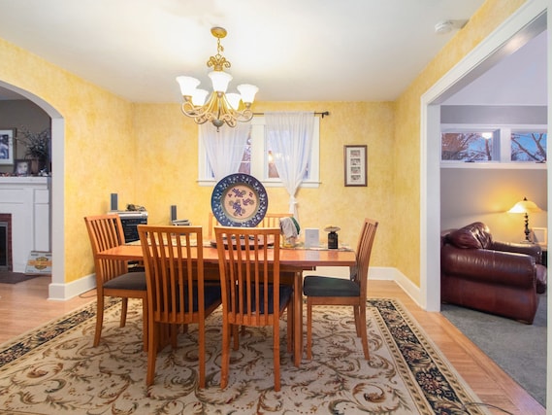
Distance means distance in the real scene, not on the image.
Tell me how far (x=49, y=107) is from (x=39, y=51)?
0.52m

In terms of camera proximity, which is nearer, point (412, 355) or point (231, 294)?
point (231, 294)

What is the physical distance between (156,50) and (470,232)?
140 inches

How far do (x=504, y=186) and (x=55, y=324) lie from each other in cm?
586

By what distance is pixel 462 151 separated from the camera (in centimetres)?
471

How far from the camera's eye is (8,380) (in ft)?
6.09

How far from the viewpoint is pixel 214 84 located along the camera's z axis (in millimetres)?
2372

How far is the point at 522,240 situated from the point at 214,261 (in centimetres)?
477

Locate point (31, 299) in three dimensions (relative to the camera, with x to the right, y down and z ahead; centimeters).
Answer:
(-267, 101, 328)

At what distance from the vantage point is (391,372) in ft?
6.55

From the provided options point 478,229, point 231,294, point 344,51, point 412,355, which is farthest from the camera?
point 478,229

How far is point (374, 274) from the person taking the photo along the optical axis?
4.26 meters

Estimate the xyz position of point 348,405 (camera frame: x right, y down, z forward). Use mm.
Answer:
(399, 1087, 1680)

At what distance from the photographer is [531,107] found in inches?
181

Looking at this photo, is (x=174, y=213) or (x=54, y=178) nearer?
(x=54, y=178)

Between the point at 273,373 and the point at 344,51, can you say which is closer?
the point at 273,373

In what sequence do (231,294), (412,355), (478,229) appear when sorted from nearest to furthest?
(231,294)
(412,355)
(478,229)

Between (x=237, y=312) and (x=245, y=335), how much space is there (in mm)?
771

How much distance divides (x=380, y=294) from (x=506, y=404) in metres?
1.90

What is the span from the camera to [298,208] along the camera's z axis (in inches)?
169

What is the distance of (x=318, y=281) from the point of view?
227cm

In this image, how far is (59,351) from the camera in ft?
7.25

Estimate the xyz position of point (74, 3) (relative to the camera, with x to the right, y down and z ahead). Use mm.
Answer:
(-1413, -1426, 2110)
